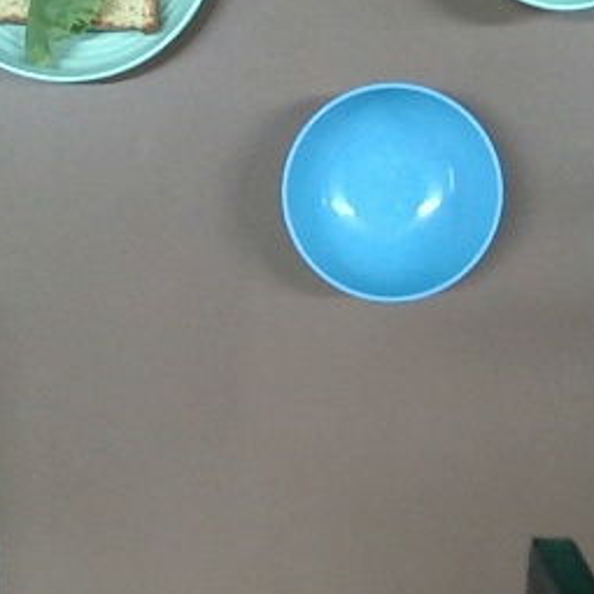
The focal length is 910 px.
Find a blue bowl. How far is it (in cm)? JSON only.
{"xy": [392, 182], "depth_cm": 60.0}
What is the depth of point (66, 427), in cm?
63.8
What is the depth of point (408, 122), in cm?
58.1
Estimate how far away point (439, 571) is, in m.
0.66
